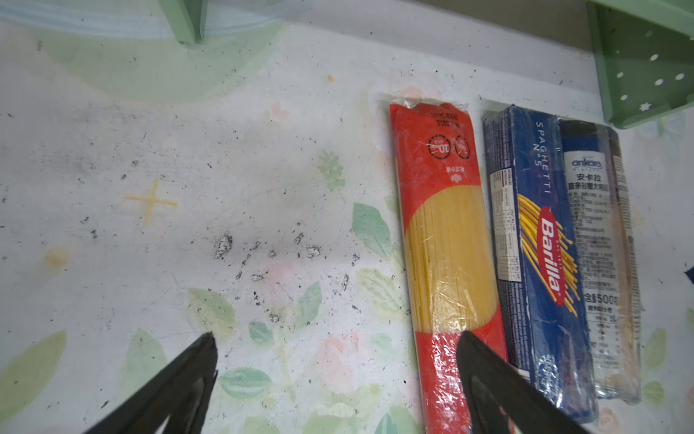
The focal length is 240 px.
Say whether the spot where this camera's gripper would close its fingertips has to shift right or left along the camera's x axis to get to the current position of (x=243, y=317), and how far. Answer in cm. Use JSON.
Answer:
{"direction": "left", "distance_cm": 7.1}

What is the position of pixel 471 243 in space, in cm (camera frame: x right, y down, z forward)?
(10.9, 2.6, 20.2)

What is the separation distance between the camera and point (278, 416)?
17.5 centimetres

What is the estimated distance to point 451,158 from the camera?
209 mm

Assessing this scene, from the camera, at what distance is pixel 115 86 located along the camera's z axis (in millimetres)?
181

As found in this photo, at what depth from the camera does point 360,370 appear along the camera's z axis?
192 mm

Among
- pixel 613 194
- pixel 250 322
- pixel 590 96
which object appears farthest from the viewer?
pixel 590 96

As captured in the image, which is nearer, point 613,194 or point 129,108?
point 129,108

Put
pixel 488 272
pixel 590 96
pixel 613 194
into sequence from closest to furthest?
pixel 488 272, pixel 613 194, pixel 590 96

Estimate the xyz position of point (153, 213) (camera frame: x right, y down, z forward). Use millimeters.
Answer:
(-134, 2, 175)

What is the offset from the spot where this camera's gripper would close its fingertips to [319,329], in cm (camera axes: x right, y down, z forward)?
(-1.6, 3.6, 9.4)

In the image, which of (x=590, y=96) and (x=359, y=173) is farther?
(x=590, y=96)

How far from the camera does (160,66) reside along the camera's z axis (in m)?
0.190

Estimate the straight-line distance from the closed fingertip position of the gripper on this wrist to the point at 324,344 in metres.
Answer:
0.105

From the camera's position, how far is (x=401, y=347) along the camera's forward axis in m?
0.202

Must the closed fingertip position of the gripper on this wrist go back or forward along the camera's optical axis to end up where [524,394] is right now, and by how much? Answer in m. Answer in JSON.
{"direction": "back", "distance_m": 0.030}

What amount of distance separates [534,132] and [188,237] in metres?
0.320

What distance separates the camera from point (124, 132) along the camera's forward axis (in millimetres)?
178

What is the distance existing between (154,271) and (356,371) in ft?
0.542

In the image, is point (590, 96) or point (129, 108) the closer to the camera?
point (129, 108)

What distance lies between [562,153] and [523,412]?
0.299m

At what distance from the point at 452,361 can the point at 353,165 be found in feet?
0.552

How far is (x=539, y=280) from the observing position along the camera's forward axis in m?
0.214

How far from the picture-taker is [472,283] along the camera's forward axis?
19.9cm

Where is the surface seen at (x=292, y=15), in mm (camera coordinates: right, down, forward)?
(-43, -166, 221)

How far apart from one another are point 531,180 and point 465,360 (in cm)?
20.7

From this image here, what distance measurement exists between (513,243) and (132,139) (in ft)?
1.061
